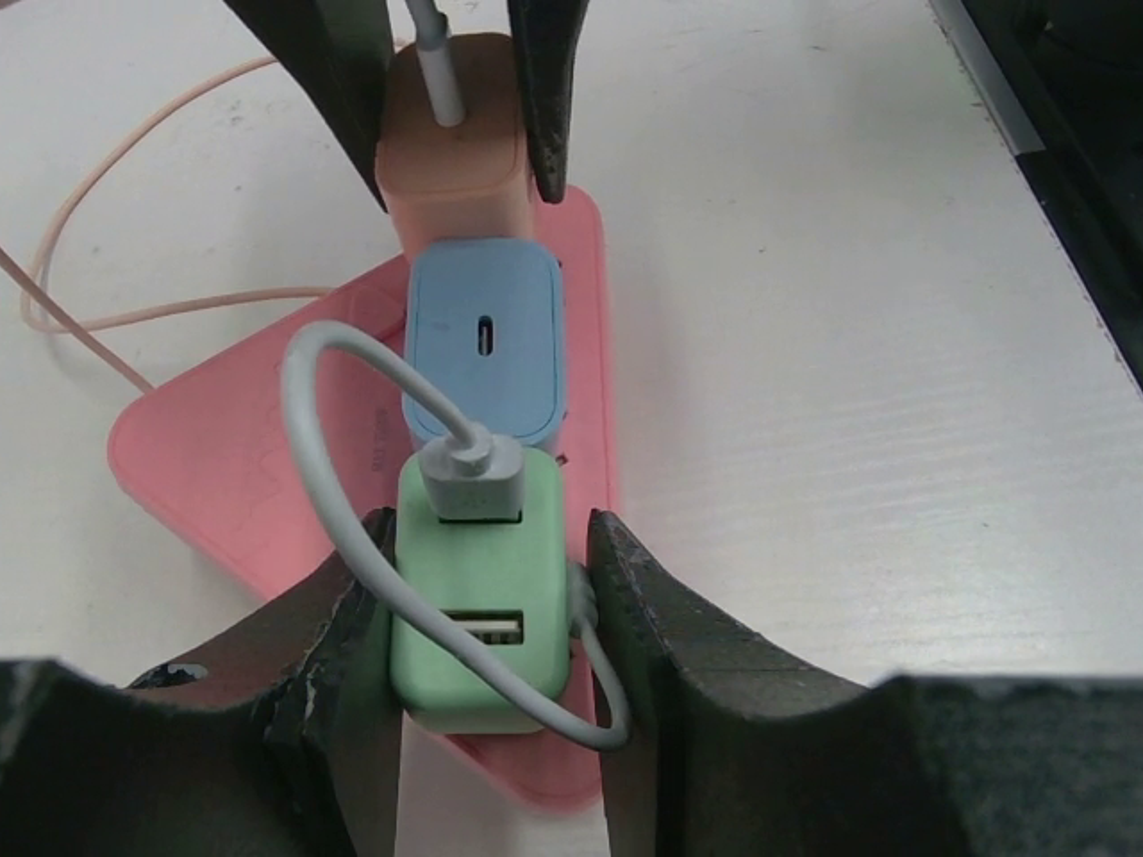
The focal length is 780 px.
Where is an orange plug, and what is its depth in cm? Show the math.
Location: (456, 152)
Endpoints: (376, 158), (525, 130)
Size in pixels = sqrt((525 - 376)^2 + (158 - 130)^2) = 152 px
True size: about 3.0 cm
Distance = focal length * true size / size in pixels = 780 * 3.0 / 152 = 15.4 cm
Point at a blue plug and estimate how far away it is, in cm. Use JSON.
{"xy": [486, 340], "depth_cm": 15.2}
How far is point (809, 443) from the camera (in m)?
0.192
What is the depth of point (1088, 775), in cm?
3.1
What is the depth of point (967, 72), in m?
0.246
